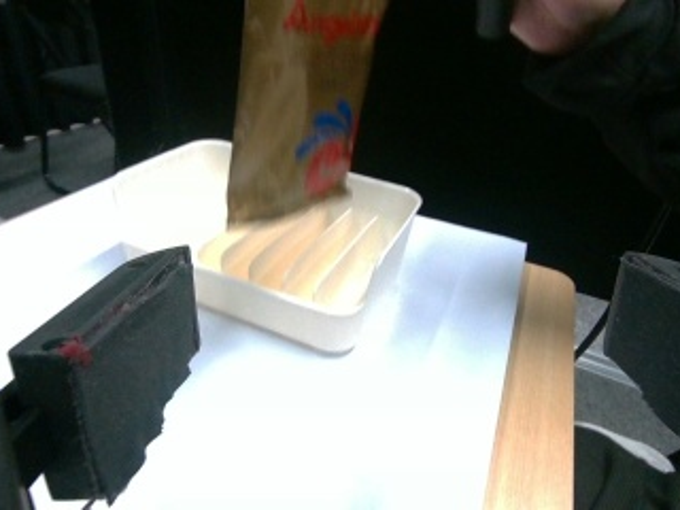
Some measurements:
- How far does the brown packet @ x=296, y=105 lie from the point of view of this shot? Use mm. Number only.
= 229
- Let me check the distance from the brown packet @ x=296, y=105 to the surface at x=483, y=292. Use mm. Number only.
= 291
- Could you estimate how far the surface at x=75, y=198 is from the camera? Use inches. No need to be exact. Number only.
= 21
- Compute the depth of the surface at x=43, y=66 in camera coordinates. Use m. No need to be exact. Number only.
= 2.15
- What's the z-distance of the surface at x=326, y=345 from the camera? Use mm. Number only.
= 350
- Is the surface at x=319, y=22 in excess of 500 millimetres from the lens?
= no
